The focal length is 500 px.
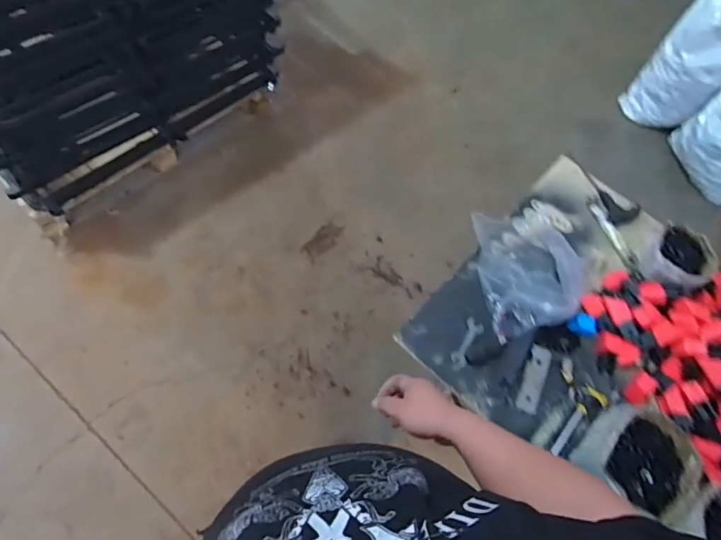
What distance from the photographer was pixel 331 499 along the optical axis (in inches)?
16.18

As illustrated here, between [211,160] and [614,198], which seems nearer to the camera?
[614,198]

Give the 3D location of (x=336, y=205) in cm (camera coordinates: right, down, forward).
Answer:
(-9.3, -24.3, 186.9)

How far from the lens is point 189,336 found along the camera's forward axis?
1578mm

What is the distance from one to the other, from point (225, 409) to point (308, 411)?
0.26 meters

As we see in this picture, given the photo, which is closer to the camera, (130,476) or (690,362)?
(690,362)

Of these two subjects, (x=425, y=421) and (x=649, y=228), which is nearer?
(x=425, y=421)

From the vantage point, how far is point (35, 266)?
159.2cm

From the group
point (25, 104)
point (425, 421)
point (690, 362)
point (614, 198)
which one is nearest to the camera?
point (425, 421)

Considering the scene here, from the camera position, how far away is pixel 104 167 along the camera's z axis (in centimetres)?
170.8

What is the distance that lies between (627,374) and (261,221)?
47.50 inches

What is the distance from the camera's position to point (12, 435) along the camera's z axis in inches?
54.97

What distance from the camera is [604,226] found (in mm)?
1061

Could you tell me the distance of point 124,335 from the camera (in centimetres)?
154.6

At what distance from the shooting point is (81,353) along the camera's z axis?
1.50m

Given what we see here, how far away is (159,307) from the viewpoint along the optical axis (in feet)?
5.23

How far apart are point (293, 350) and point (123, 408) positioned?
1.789ft

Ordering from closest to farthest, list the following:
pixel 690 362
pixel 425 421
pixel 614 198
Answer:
1. pixel 425 421
2. pixel 690 362
3. pixel 614 198

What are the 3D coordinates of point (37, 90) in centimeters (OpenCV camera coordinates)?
(-93.0, -51.8, 138.2)

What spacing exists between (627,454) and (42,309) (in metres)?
1.64

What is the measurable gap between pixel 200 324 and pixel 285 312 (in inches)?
11.08

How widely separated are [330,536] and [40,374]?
1.45 meters

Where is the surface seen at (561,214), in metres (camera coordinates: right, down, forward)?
(0.416, -0.116, 1.062)
